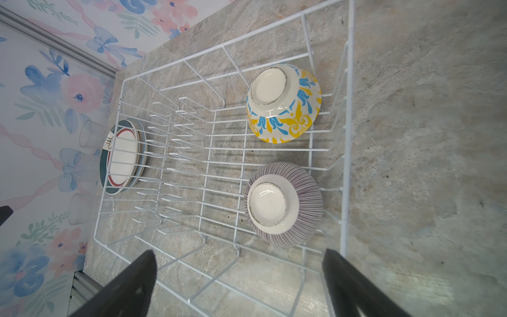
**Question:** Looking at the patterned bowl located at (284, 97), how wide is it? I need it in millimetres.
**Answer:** 103 millimeters.

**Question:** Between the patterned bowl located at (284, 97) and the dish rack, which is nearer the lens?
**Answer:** The patterned bowl.

